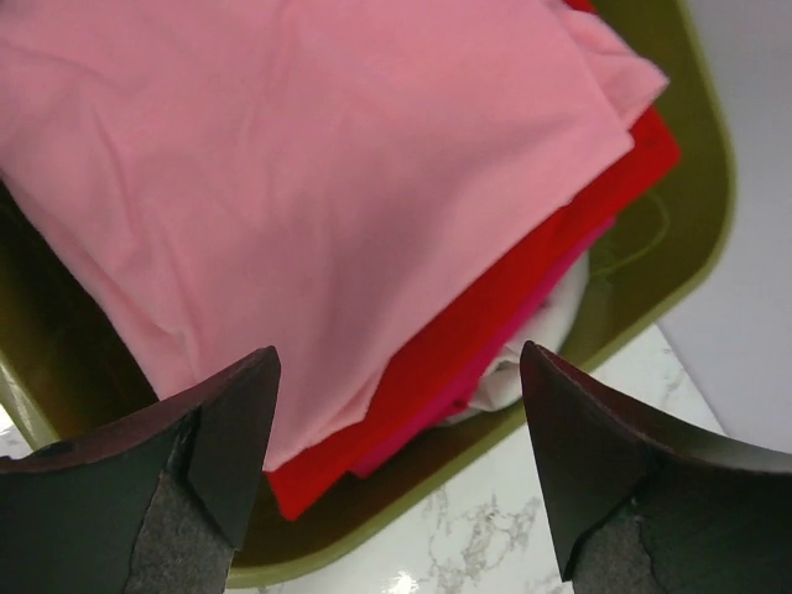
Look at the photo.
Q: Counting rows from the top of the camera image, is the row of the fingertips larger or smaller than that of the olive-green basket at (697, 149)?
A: larger
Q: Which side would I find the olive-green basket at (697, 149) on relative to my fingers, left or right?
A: right
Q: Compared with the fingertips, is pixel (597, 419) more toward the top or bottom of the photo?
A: bottom
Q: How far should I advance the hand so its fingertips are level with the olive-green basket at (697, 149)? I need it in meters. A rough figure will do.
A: around 0.18 meters
